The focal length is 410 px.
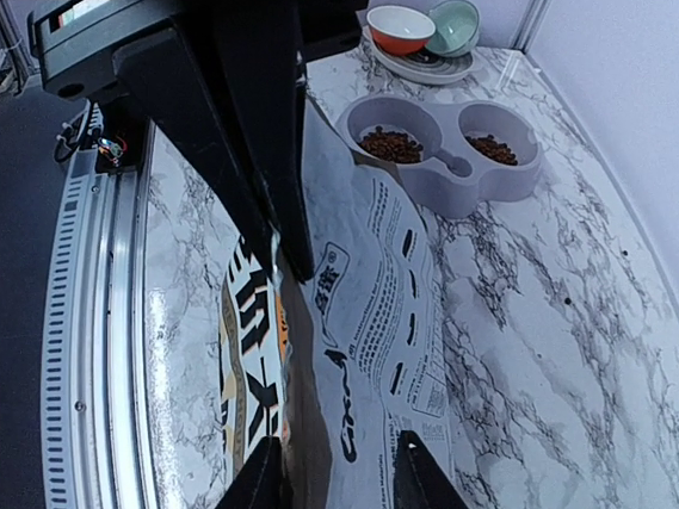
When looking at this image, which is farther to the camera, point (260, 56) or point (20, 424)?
point (20, 424)

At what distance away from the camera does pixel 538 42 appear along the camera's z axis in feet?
2.406

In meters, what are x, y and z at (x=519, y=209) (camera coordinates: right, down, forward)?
(0.246, -0.061, 0.525)

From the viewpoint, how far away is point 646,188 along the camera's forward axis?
544mm

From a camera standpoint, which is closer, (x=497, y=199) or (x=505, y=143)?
(x=497, y=199)

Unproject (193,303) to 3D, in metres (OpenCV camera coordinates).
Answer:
(-0.153, 0.052, 0.413)

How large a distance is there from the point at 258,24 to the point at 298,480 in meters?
0.107

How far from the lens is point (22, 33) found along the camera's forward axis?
50.8 cm

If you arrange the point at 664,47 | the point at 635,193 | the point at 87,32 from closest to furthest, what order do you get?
the point at 87,32
the point at 664,47
the point at 635,193

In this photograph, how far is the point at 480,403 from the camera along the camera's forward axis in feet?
1.288

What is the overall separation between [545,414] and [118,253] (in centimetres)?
51.5

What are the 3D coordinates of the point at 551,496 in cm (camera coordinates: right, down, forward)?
(22.6, 25.8, 34.5)

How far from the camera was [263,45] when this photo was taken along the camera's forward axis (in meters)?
0.086

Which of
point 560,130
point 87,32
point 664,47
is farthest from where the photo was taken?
point 560,130

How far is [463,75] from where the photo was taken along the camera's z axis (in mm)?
627

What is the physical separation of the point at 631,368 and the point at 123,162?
28.10 inches

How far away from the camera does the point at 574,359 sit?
42.6 centimetres

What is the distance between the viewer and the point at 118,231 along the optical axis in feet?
1.458

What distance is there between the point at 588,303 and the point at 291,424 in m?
0.500

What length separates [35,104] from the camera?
0.540 metres

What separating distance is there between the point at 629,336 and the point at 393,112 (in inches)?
17.56

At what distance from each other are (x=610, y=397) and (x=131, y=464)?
532 mm

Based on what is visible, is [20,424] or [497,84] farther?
[497,84]
